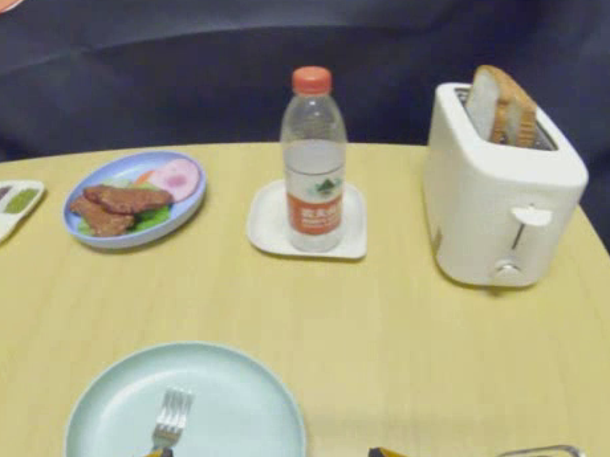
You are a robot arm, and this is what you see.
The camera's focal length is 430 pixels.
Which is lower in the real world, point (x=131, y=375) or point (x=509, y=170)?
point (x=131, y=375)
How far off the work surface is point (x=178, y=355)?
0.8 in
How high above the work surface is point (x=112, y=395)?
0.6 in
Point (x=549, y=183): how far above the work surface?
6.6 in
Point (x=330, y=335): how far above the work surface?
0.0 in
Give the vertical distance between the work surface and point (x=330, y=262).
0.0 in
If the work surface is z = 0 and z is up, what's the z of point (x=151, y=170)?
0.7 in
